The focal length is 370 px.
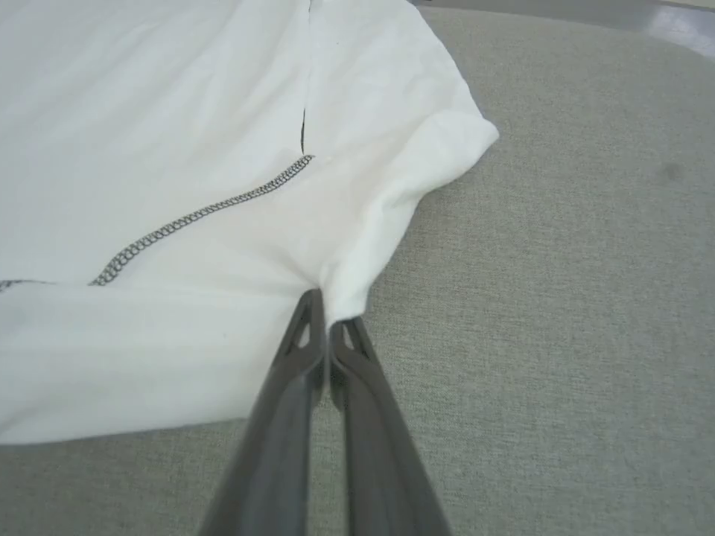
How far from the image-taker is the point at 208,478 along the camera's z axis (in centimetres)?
15.2

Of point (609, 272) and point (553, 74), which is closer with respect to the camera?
point (609, 272)

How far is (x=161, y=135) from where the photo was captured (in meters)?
0.208

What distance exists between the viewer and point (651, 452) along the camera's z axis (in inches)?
7.28

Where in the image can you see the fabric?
(132,222)

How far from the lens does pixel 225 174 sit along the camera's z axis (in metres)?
0.194

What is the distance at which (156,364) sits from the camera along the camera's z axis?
14.5 centimetres

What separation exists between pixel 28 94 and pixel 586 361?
1.233 ft

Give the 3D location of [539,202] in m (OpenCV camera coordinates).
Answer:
(0.108, -0.039, 0.233)

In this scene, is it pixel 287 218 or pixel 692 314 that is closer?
pixel 287 218

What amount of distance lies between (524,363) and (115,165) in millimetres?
246

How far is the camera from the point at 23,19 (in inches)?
10.01

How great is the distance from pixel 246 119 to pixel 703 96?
36.2 cm

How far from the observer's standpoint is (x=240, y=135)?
20.7 centimetres

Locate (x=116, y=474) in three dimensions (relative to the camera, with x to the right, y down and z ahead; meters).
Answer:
(-0.107, 0.093, 0.150)

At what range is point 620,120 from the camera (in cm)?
28.0

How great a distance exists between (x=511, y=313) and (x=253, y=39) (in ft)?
0.816
